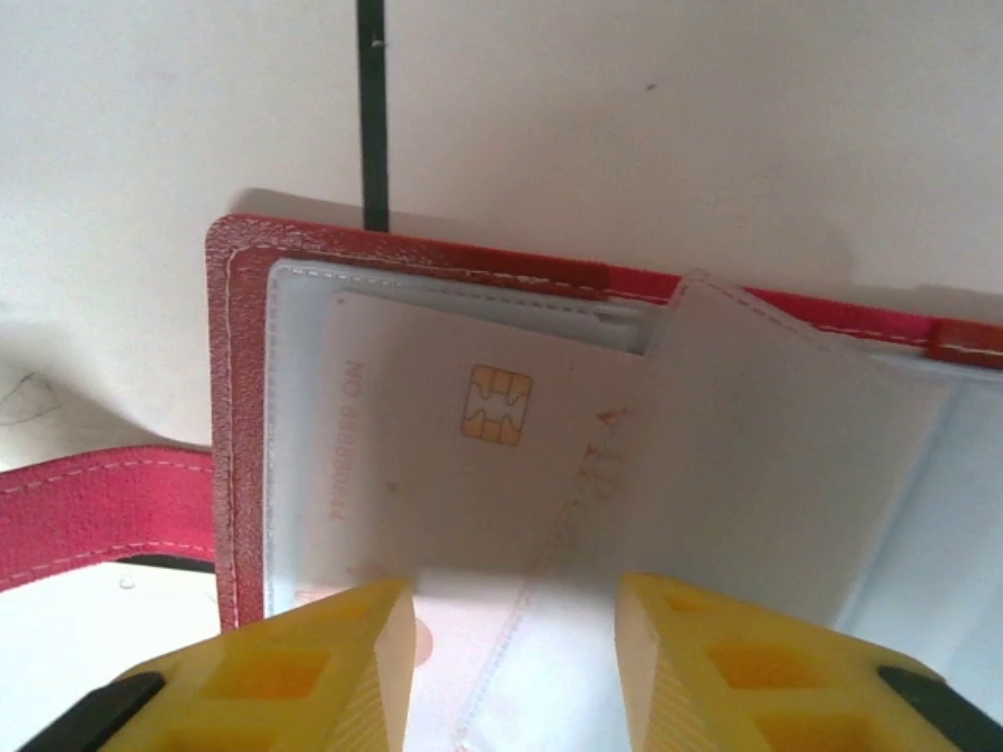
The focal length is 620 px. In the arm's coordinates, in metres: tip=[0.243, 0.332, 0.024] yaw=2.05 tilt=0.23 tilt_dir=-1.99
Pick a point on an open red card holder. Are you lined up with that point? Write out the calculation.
Open red card holder: at (235, 392)
Spot straight below the gripper: (519, 587)
Error right in the image: about -0.045 m
Error up in the image: about 0.030 m
Image right, in the arm's axes = (cos(yaw), sin(yaw)) = (cos(2.05), sin(2.05)) = (-0.461, 0.887)
Image up, in the arm's axes = (-sin(yaw), cos(yaw)) = (-0.887, -0.461)
Move = error right * image right + error up * image up = -0.045 * (-0.461, 0.887) + 0.030 * (-0.887, -0.461) = (-0.006, -0.054) m
New position = tip + move = (0.243, 0.332) + (-0.006, -0.054) = (0.237, 0.278) m
Distance to move = sqrt((-0.006)^2 + (-0.054)^2) = 0.054 m
Lined up (within 0.02 m)? 0.054 >= 0.02, so no
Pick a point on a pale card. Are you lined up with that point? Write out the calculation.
Pale card: at (472, 433)
Spot straight below the gripper: (519, 587)
Error right in the image: about -0.007 m
Error up in the image: about 0.026 m
Image right, in the arm's axes = (cos(yaw), sin(yaw)) = (cos(2.05), sin(2.05)) = (-0.461, 0.887)
Image up, in the arm's axes = (-sin(yaw), cos(yaw)) = (-0.887, -0.461)
Move = error right * image right + error up * image up = -0.007 * (-0.461, 0.887) + 0.026 * (-0.887, -0.461) = (-0.020, -0.018) m
New position = tip + move = (0.243, 0.332) + (-0.020, -0.018) = (0.223, 0.314) m
Distance to move = sqrt((-0.020)^2 + (-0.018)^2) = 0.027 m
Lined up (within 0.02 m)? 0.027 >= 0.02, so no
